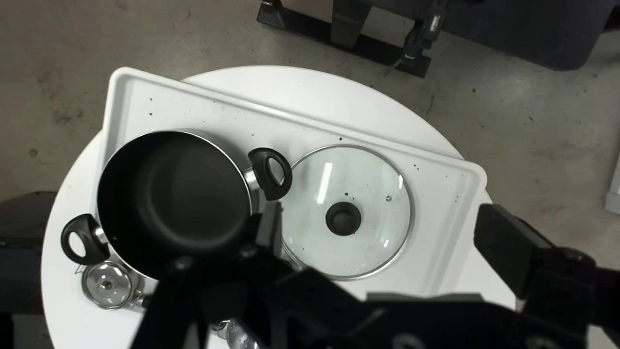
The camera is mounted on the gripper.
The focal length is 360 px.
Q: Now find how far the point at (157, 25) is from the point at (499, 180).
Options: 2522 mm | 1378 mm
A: 1378 mm
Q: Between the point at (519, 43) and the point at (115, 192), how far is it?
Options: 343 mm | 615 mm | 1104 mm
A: 615 mm
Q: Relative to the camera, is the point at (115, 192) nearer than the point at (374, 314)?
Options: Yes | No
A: No
